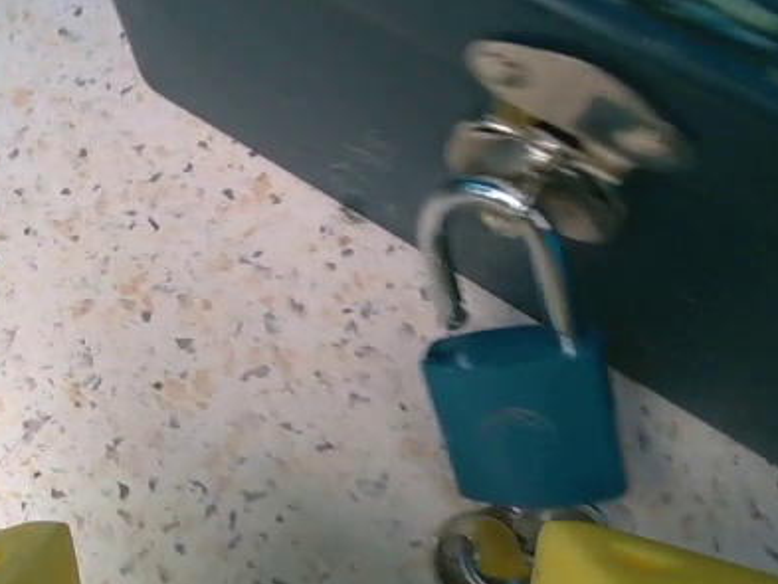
### Would you need to add to the padlock seen at (x=521, y=394)'s x-coordinate to reach the centre's x?
[a] yes
[b] no
[b] no

### Turn the image a quarter turn anticlockwise: which of the silver shackle seen at (x=486, y=196) or the padlock seen at (x=521, y=394) is then nearer the right-hand edge?
[a] the silver shackle
[b] the padlock
[b] the padlock

